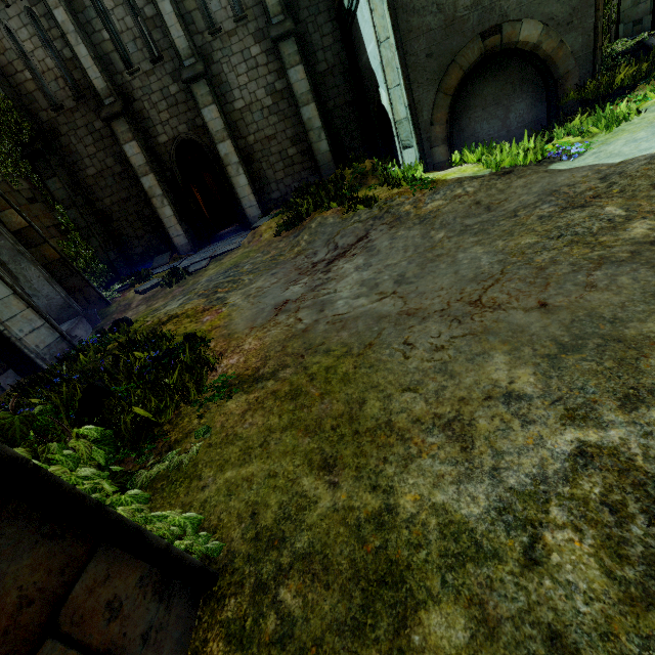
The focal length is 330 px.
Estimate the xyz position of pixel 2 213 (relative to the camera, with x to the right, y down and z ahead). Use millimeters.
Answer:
(-8961, -3147, 9031)

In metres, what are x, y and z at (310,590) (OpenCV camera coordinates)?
(-0.09, 1.46, 1.82)

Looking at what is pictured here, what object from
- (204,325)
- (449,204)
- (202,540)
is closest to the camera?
(202,540)

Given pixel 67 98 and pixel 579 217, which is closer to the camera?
pixel 579 217

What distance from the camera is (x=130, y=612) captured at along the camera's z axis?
1544 millimetres

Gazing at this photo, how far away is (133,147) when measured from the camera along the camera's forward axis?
467 inches

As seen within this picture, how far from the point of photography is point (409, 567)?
1757 mm

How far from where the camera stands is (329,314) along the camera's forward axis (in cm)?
432

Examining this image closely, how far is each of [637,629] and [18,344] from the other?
8931 millimetres

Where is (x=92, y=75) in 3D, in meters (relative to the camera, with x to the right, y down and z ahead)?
(-7.99, -8.58, 11.14)

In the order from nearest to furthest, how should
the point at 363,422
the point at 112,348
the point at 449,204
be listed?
the point at 363,422, the point at 449,204, the point at 112,348

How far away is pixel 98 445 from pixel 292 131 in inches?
521

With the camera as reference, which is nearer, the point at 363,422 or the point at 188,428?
the point at 363,422

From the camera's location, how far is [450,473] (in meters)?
2.10

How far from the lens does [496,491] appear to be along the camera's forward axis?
1.91m

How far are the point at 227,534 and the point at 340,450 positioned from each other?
95cm

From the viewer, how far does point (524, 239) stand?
4160mm

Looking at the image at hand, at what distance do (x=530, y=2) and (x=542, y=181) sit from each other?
5.04 meters

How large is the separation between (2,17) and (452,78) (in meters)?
14.6

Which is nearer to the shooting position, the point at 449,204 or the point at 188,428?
the point at 188,428

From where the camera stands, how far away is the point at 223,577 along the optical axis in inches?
79.5

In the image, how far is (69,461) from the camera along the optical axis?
1613 millimetres

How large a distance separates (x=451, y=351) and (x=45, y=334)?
8.21 m
